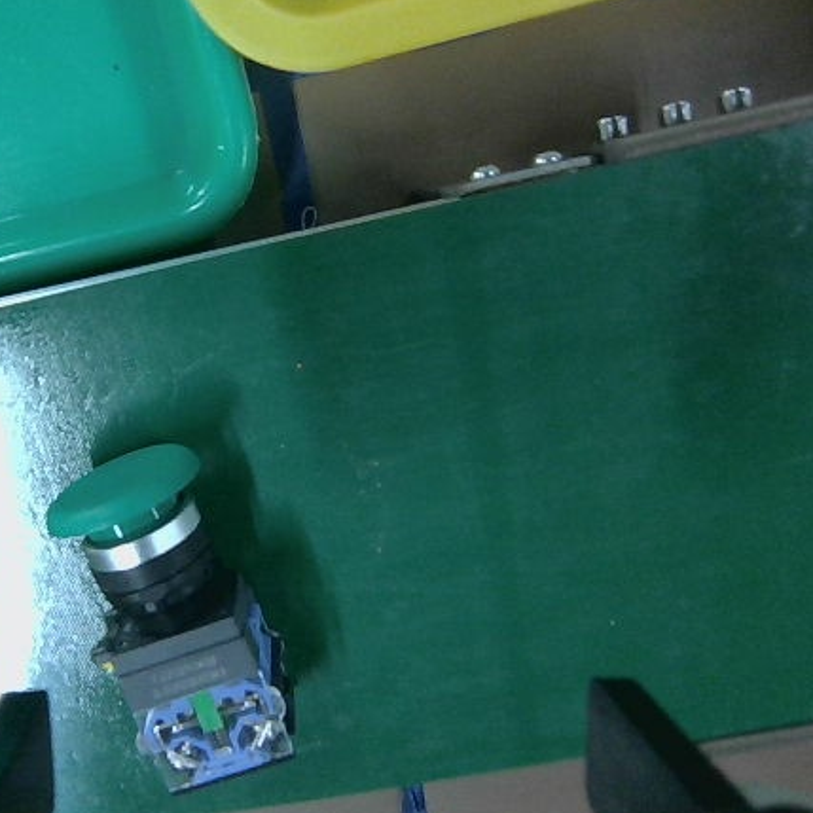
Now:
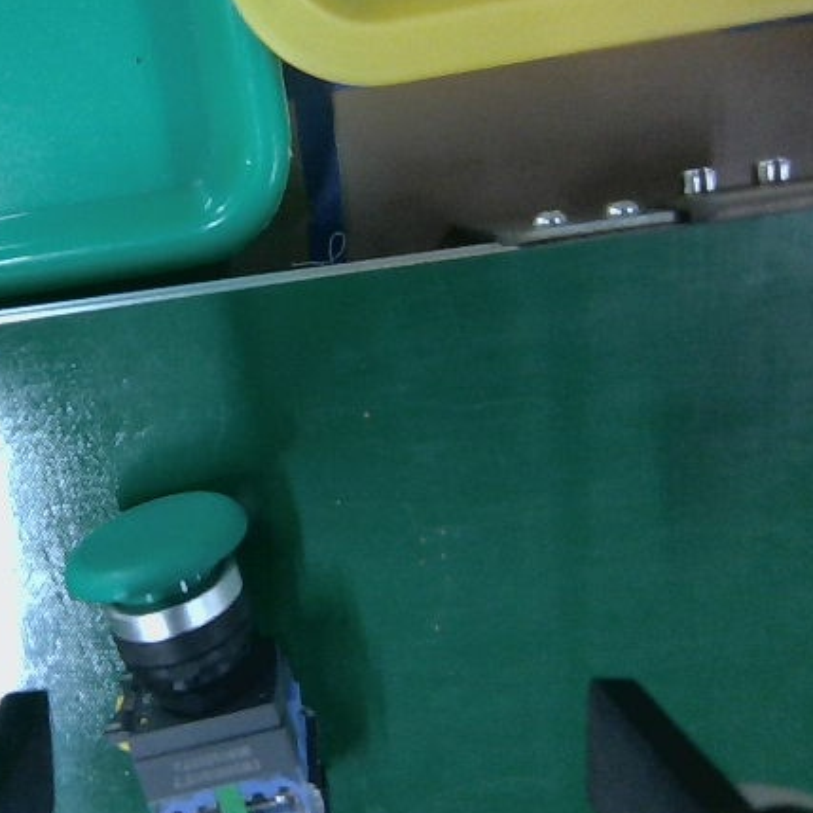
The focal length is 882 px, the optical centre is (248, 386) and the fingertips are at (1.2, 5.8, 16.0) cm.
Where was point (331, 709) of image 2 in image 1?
[295, 631]
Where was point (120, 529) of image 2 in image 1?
[91, 479]
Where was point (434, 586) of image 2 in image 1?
[373, 513]
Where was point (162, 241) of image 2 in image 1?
[148, 226]
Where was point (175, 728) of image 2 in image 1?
[150, 645]
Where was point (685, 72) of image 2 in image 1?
[607, 31]
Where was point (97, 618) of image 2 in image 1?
[82, 564]
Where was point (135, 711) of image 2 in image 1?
[117, 637]
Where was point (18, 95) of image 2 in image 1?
[12, 109]
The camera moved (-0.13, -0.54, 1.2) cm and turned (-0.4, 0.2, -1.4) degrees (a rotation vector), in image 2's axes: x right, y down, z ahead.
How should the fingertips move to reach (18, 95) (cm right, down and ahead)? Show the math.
Match in image 1: (12, 109)
Lens distortion: small
Corrected for the turn = (12, 109) rotated by (0.4, -0.2, 1.4) degrees = (15, 96)
Shift in x = 15 - 18 = -3 px, too small to triangulate
Depth ≈ 24.3 cm
Right of the camera = (x - centre x) × depth / focal length = (18 - 248) × 24.3 / 882 = -6.3 cm
Down from the camera = (y - centre y) × depth / focal length = (95 - 386) × 24.3 / 882 = -8.0 cm
From the fingertips = (right, down, depth) - fingertips = (-6.3, -8.0, 24.3) - (1.2, 5.8, 16.0) = (-7.5, -13.8, 8.3) cm
Between the fingers? no
